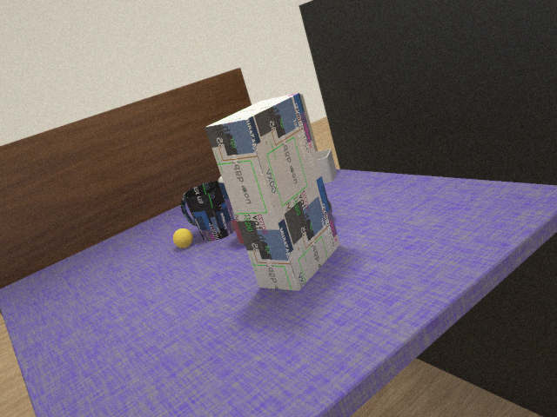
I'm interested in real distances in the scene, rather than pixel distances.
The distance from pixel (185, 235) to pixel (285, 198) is 35.8 cm.
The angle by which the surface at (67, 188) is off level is 90 degrees.
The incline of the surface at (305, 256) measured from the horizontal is 90 degrees.
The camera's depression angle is 19 degrees.
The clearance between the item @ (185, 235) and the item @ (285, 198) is 25.8 cm.
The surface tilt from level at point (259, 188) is 90 degrees.
